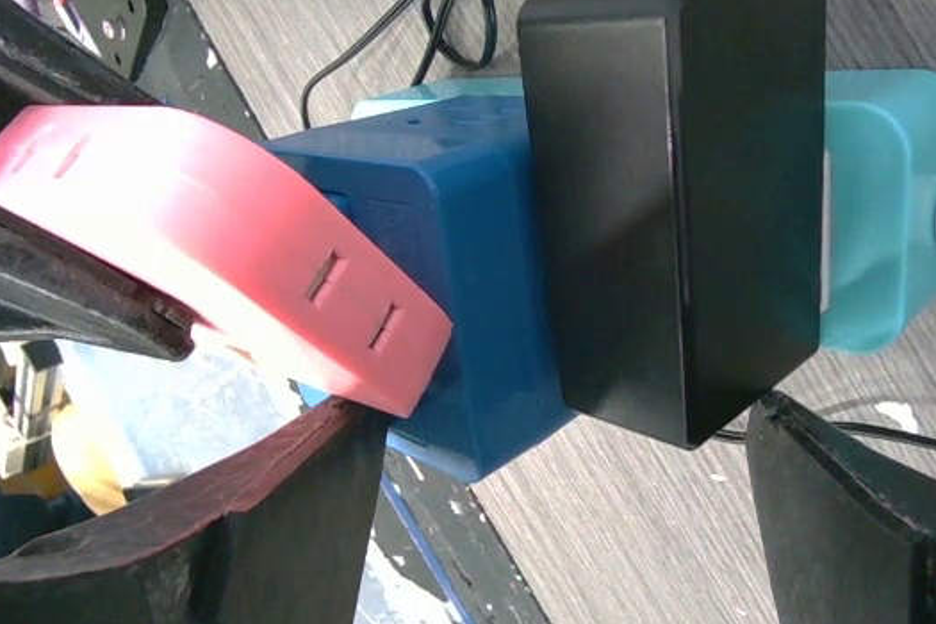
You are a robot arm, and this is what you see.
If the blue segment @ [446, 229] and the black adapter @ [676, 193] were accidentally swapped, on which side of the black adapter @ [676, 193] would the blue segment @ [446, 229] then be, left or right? right
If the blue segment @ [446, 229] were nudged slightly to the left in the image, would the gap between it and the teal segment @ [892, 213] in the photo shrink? no
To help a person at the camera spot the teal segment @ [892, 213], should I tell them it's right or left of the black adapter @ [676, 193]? right
